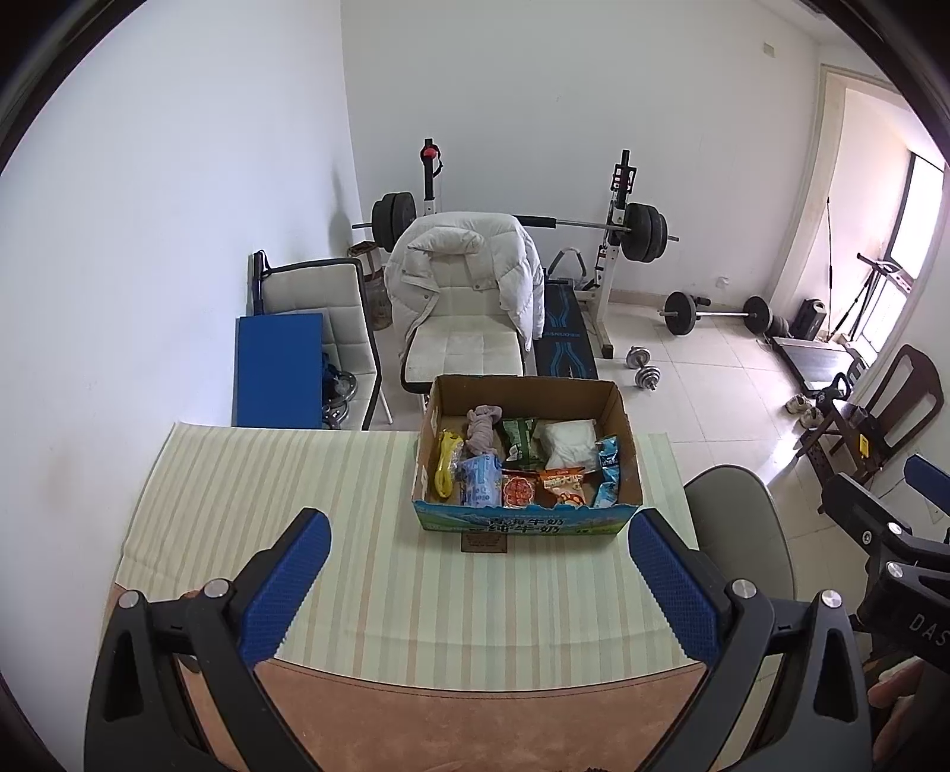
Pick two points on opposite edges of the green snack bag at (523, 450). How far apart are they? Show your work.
Real size ≈ 9.2 cm
Endpoints: (520, 418), (526, 469)
Size in the image = √((526 - 520)² + (469 - 418)²) = 51 px
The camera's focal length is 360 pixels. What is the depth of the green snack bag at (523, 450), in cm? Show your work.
Depth = focal length · real size / size in the image = 360 · 9.2 / 51 = 64.9 cm
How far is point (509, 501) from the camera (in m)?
0.546
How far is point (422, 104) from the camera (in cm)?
136.3
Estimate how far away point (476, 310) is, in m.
1.416
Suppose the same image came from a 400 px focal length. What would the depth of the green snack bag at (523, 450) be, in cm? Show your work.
Depth = focal length · real size / size in the image = 400 · 9.2 / 51 = 72.2 cm
